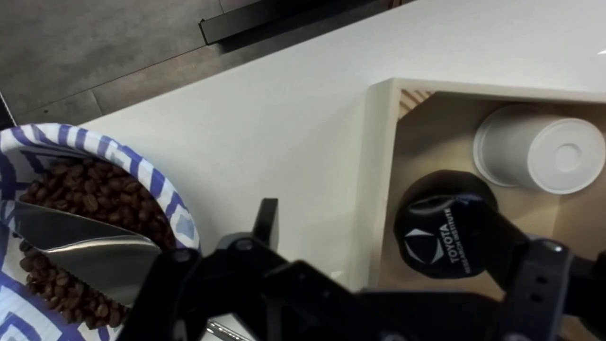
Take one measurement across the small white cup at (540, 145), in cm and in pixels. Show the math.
Physical span ≈ 3.7 cm
Edge pixels: (534, 189), (545, 114)
Span in pixels = sqrt((545 - 534)^2 + (189 - 114)^2) = 76 px
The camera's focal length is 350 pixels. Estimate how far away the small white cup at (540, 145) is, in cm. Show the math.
Depth = focal length * physical span / span in pixels = 350 * 3.7 / 76 = 17.0 cm
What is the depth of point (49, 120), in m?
1.106
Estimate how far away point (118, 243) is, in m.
0.202
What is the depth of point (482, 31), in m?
0.204
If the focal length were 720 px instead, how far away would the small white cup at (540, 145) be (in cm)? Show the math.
Depth = focal length * physical span / span in pixels = 720 * 3.7 / 76 = 35.1 cm
